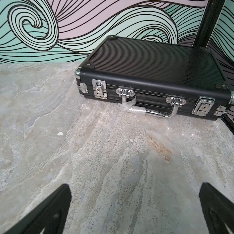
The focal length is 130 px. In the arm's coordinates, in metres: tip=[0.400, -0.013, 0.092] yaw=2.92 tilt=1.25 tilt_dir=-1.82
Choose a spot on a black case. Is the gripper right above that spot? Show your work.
Black case: at (154, 65)
Going straight down, the gripper lands at: (124, 217)
Error right in the image: about 0.049 m
Error up in the image: about 0.243 m
Image right, in the arm's axes = (cos(yaw), sin(yaw)) = (cos(2.92), sin(2.92)) = (-0.976, 0.220)
Image up, in the arm's axes = (-sin(yaw), cos(yaw)) = (-0.220, -0.976)
Move = error right * image right + error up * image up = 0.049 * (-0.976, 0.220) + 0.243 * (-0.220, -0.976) = (-0.101, -0.226) m
New position = tip + move = (0.400, -0.013) + (-0.101, -0.226) = (0.299, -0.239) m
Distance to move = sqrt((-0.101)^2 + (-0.226)^2) = 0.248 m
Lined up (within 0.02 m)? 0.248 >= 0.02, so no
